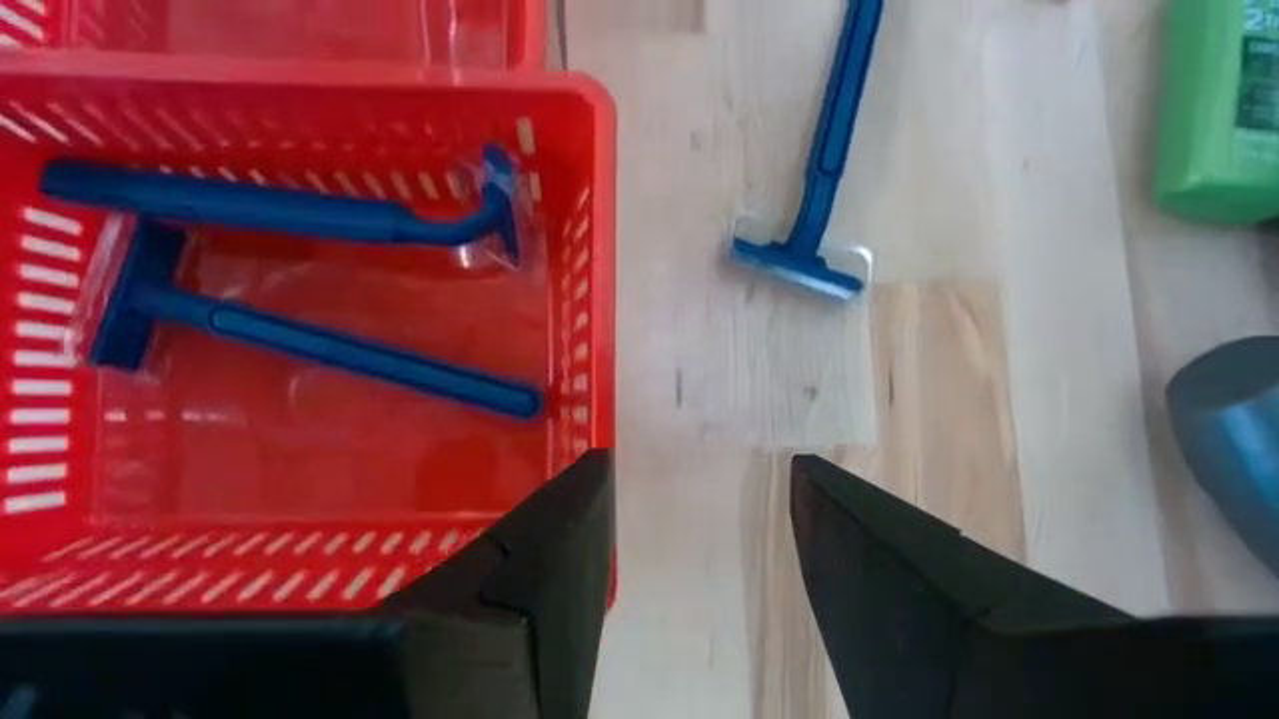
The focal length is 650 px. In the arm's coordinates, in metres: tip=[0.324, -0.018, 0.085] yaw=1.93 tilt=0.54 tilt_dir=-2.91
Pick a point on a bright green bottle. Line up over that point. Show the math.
Bright green bottle: at (1220, 132)
Where the gripper would land: (661, 483)
Error right in the image: about 0.159 m
Error up in the image: about 0.097 m
Image right, in the arm's axes = (cos(yaw), sin(yaw)) = (cos(1.93), sin(1.93)) = (-0.352, 0.936)
Image up, in the arm's axes = (-sin(yaw), cos(yaw)) = (-0.936, -0.352)
Move = error right * image right + error up * image up = 0.159 * (-0.352, 0.936) + 0.097 * (-0.936, -0.352) = (-0.147, 0.115) m
Target = tip + move = (0.324, -0.018) + (-0.147, 0.115) = (0.177, 0.097) m
Length of the move = sqrt((-0.147)^2 + 0.115^2) = 0.187 m
Lined up before moving (within 0.02 m)? 0.187 >= 0.02, so no
